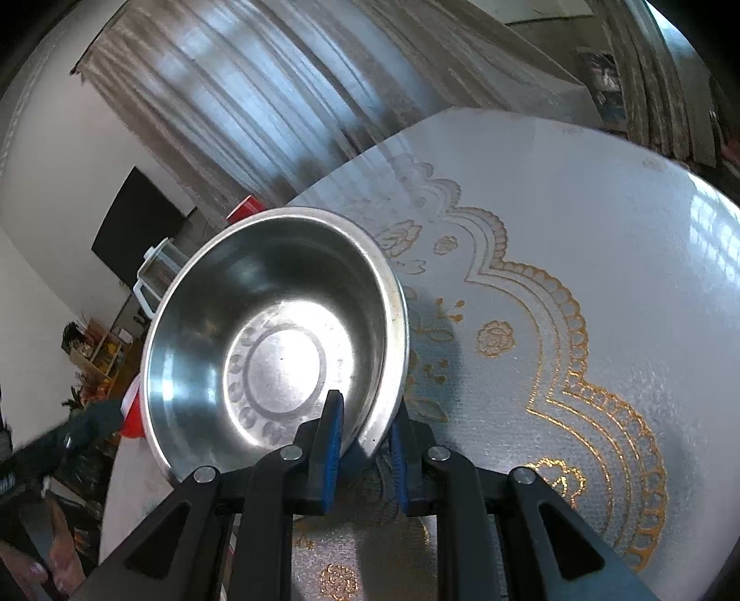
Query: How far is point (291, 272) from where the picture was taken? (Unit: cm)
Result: approximately 17.2 cm
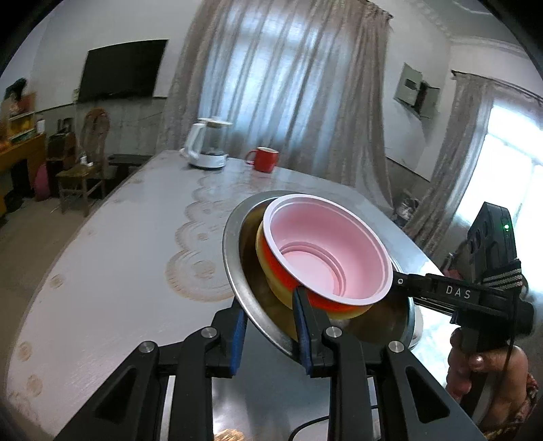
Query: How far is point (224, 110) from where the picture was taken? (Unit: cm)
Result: approximately 154.6 cm
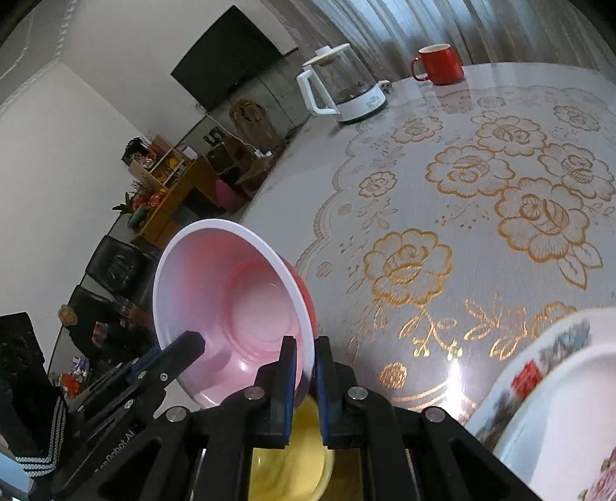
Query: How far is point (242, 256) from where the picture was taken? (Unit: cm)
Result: approximately 15.1 cm
